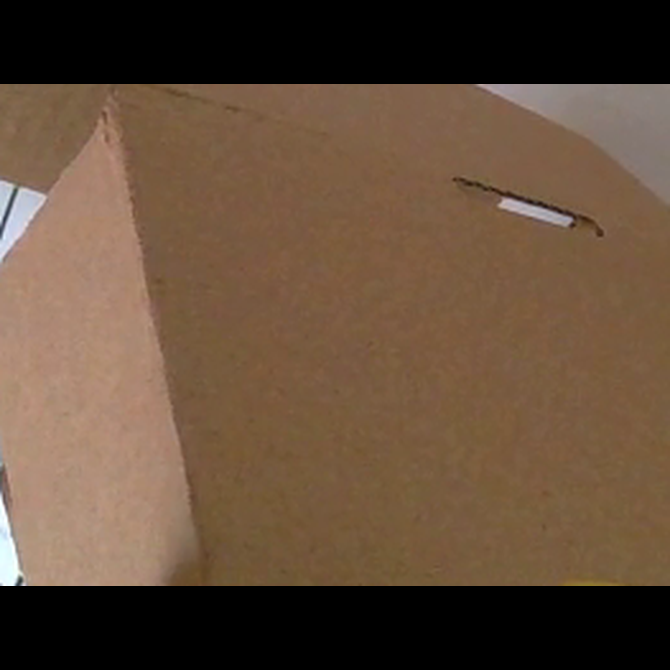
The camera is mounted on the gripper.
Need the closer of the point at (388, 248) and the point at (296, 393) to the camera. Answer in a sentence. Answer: Checking the point at (388, 248) against the point at (296, 393), the one with less depth is the point at (296, 393).
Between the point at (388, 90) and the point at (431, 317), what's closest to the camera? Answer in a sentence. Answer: When the point at (388, 90) and the point at (431, 317) are compared by distance to the camera, the closer is the point at (431, 317).
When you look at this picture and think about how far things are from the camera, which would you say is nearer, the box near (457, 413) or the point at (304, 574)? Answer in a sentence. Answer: Out of the box near (457, 413) and the point at (304, 574), closest to the camera is the point at (304, 574).
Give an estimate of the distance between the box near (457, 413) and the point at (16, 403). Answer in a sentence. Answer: The straight-line distance between the box near (457, 413) and the point at (16, 403) is 5.3 centimeters.
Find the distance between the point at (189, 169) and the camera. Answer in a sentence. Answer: The depth at the point at (189, 169) is 10.9 centimeters.
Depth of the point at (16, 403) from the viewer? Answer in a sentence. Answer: The depth at the point at (16, 403) is 12.3 centimeters.
